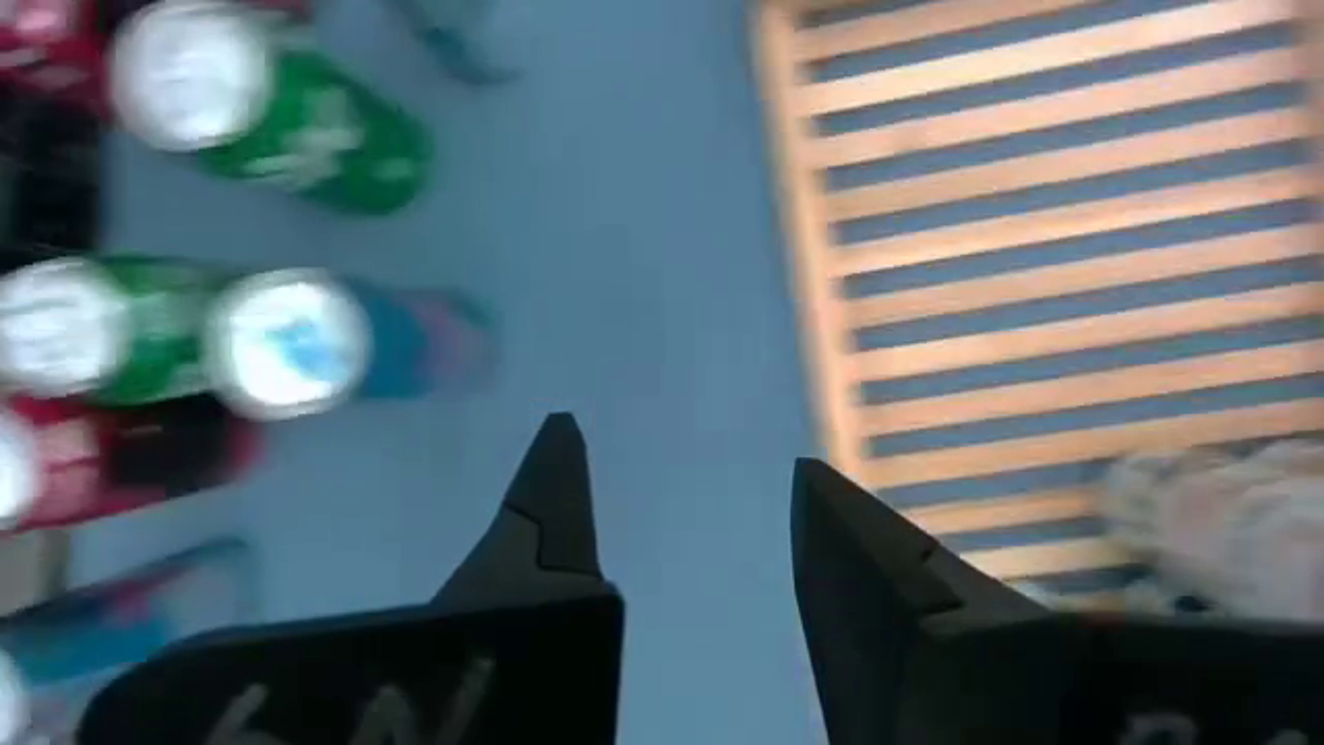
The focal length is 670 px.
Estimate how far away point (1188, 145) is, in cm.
31.1
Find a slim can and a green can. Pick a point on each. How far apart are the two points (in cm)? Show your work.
Slim can: at (323, 340), depth ~ 23.1 cm
Green can: at (228, 94), depth ~ 24.2 cm
Gap in the image plane ~ 10.0 cm
Depth gap = 24.2 - 23.1 = 1.1 cm
Distance = sqrt(gap in the image plane**2 + depth gap**2) = sqrt(10.0**2 + 1.1**2) = 10.1 cm
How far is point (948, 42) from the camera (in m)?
0.323
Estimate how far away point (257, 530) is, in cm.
38.2
